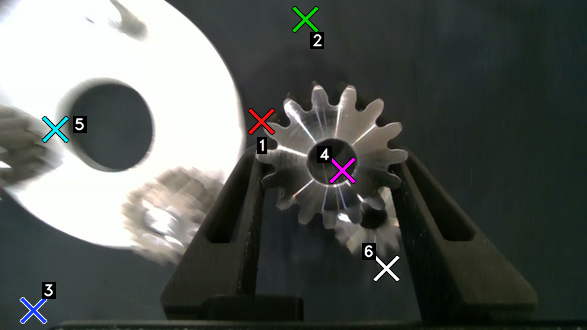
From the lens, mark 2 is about 0.151 m away.
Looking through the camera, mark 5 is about 0.158 m away.
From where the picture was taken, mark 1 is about 0.162 m away.
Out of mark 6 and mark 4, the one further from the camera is mark 6.
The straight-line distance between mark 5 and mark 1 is 0.111 m.
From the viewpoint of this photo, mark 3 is 0.191 m away.
